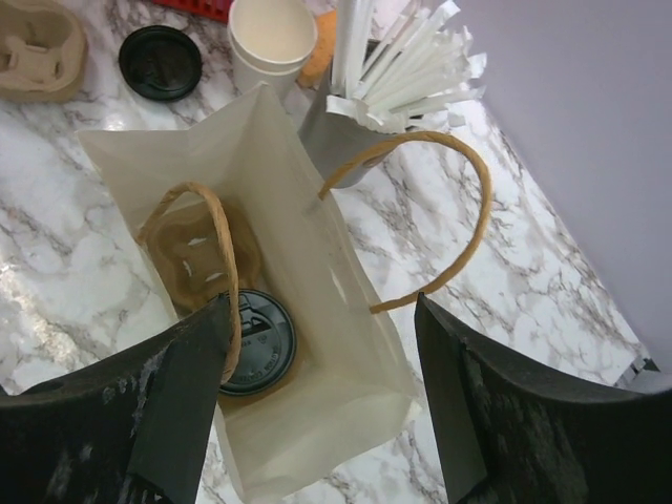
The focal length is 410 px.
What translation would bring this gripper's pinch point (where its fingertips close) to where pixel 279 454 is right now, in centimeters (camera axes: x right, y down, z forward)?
(-2.9, 9.9, 9.4)

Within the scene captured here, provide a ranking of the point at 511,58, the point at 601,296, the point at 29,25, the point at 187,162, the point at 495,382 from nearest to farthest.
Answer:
the point at 495,382, the point at 187,162, the point at 29,25, the point at 511,58, the point at 601,296

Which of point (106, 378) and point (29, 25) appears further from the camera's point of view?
point (29, 25)

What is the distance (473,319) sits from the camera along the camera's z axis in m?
0.569

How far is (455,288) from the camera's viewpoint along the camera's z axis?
22.41 inches

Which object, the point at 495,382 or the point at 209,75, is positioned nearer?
the point at 495,382

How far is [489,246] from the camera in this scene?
1.964ft

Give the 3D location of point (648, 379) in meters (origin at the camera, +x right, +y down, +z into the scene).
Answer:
(0.502, 0.203, 0.661)

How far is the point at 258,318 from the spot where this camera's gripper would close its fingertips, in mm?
209

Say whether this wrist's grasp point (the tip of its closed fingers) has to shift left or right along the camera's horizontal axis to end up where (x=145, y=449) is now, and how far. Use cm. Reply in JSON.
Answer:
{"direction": "left", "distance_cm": 3.3}

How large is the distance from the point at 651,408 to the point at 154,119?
54.2 centimetres

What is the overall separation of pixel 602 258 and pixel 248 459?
2.010 feet

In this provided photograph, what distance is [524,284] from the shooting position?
60.5cm

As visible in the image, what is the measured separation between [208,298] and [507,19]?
529 mm

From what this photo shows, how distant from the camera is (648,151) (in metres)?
0.498

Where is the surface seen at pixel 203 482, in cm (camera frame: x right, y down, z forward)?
(-14.5, 24.4, 43.7)

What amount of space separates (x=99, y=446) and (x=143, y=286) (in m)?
0.424

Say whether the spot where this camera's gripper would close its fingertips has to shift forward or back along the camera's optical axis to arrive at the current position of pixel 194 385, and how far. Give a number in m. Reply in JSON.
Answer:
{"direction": "back", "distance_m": 0.038}

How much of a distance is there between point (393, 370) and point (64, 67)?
1.423 ft

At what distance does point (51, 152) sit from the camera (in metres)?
0.448

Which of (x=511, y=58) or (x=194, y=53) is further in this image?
(x=511, y=58)

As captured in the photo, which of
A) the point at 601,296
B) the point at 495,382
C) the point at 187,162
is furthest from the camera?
the point at 601,296

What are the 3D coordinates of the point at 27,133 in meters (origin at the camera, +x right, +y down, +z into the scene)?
(-0.339, -0.131, 0.444)

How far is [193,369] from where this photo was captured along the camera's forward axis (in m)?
0.110

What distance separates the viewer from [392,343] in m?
0.254

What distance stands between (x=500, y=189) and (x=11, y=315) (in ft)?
2.080

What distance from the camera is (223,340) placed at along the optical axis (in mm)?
138
